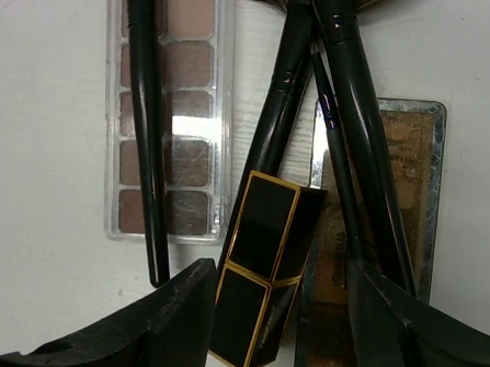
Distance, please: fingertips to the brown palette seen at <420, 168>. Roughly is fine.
about 7cm
